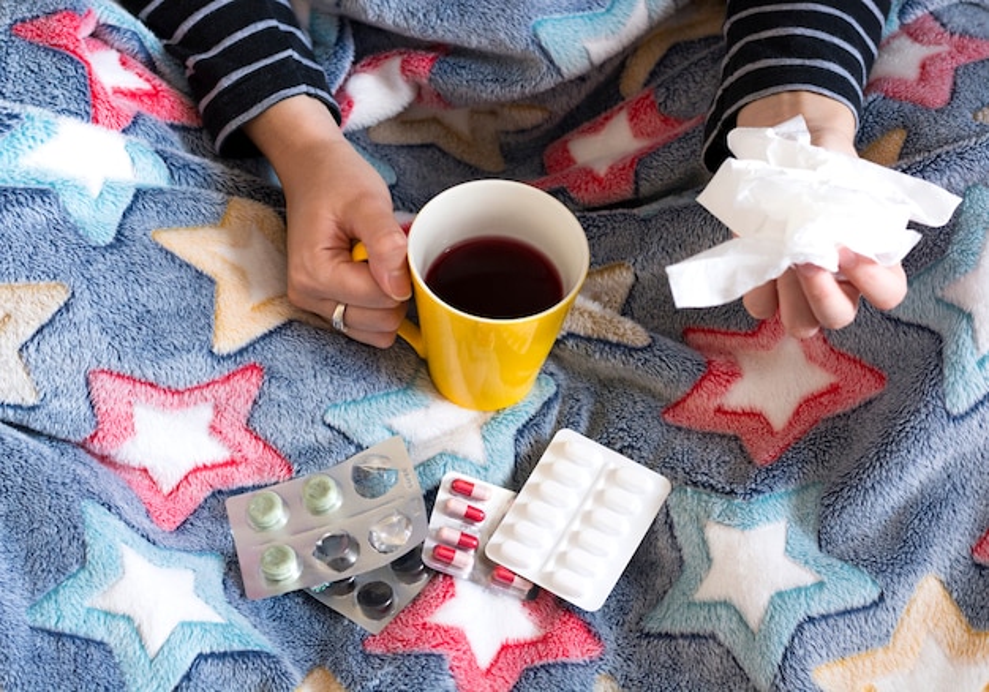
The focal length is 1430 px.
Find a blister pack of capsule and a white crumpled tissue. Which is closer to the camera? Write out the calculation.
Blister pack of capsule: pixel (329, 522), depth ≈ 68.6 cm
White crumpled tissue: pixel (800, 212), depth ≈ 59.1 cm
Depths: 59.1 < 68.6
Closer: white crumpled tissue
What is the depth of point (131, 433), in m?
0.680
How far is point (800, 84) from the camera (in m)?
0.703
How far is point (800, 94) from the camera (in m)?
0.702
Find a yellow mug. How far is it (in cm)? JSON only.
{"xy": [490, 340], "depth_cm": 64.9}
